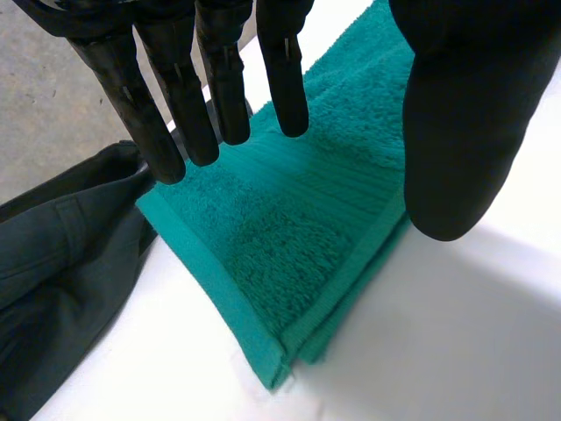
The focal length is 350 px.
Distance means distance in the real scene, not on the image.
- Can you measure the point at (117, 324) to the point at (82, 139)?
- approximately 447 millimeters
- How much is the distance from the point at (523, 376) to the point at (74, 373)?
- approximately 256 millimeters
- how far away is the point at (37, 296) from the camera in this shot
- approximately 226 millimeters
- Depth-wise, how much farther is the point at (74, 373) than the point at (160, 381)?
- approximately 54 millimeters
